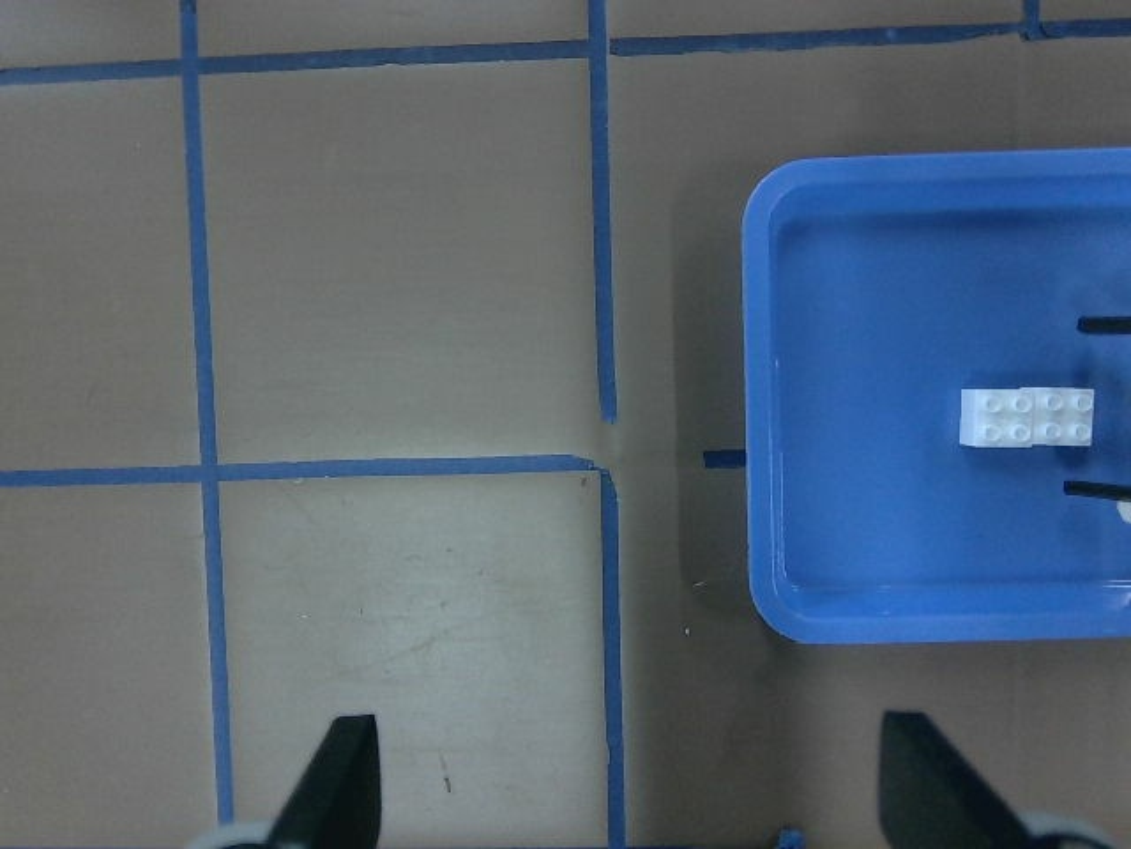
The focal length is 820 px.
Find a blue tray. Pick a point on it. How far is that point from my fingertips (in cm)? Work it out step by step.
Where the fingertips would meet: pixel (633, 722), depth ~ 16.0 cm
Blue tray: pixel (912, 278), depth ~ 47.2 cm
Forward = object depth - fingertip depth = 47.2 - 16.0 = 31.2 cm
Right of the fingertips ~ 18.5 cm
Down from the fingertips ~ -14.4 cm
Total distance = sqrt(forward**2 + right**2 + down**2) = sqrt(31.2**2 + 18.5**2 + (-14.4)**2) = 39.0 cm
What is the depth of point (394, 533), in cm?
49.2
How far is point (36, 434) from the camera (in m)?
0.497
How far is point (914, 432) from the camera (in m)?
0.477
